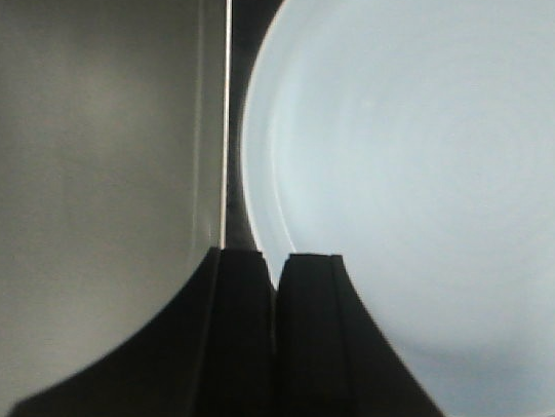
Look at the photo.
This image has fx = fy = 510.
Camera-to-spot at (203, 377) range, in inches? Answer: 2.8 inches from the camera.
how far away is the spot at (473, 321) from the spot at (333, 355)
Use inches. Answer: Roughly 5.4 inches in a straight line.
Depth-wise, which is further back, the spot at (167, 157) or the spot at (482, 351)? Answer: That's the spot at (167, 157).
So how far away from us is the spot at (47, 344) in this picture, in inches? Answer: It's about 39.1 inches away.
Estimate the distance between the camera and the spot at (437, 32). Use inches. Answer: I'd say 7.6 inches.
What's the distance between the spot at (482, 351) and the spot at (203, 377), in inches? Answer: Somewhere around 6.3 inches.
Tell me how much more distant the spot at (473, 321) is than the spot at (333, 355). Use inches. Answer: The spot at (473, 321) is farther by 4.7 inches.
